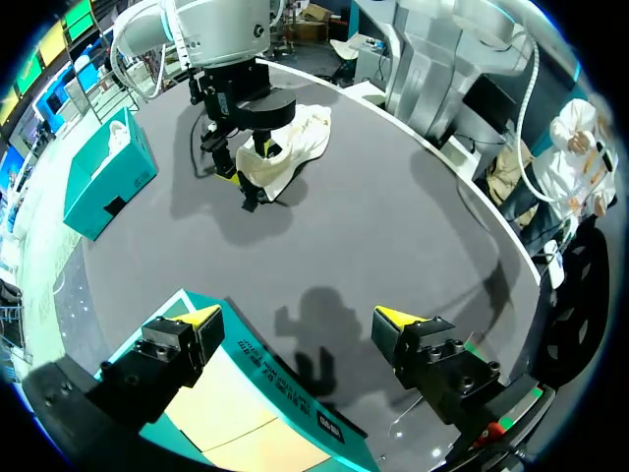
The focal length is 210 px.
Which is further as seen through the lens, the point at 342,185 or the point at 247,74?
the point at 342,185

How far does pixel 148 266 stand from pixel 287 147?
1.245 ft

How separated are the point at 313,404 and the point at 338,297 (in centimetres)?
18.4

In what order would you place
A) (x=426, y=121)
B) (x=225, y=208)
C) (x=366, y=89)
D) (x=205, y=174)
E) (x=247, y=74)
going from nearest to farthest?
(x=247, y=74) < (x=225, y=208) < (x=205, y=174) < (x=426, y=121) < (x=366, y=89)

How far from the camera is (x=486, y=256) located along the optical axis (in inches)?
14.19

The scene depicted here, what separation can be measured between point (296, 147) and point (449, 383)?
1.337 ft

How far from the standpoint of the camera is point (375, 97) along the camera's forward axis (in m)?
0.92

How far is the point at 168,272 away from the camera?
1.130ft

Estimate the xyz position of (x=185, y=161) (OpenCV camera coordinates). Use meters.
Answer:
(-0.320, -0.192, 0.451)

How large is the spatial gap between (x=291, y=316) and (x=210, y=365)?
0.17 metres

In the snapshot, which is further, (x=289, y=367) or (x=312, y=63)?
(x=312, y=63)

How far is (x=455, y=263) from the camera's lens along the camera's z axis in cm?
35.6

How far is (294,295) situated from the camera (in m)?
0.34

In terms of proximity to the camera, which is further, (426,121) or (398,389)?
(426,121)

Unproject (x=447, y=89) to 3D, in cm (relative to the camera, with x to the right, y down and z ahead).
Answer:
(53.2, -55.3, 50.6)

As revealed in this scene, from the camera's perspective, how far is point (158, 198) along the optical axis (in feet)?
1.35

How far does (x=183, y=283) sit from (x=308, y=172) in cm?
34.1

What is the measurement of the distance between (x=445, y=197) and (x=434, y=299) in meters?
0.25

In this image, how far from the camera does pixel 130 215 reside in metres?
0.39

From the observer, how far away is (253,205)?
401 mm

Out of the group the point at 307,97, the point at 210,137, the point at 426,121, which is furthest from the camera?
the point at 426,121

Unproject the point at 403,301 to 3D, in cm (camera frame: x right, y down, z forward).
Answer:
(17.1, 11.8, 33.1)

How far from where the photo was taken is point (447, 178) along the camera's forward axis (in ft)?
1.44
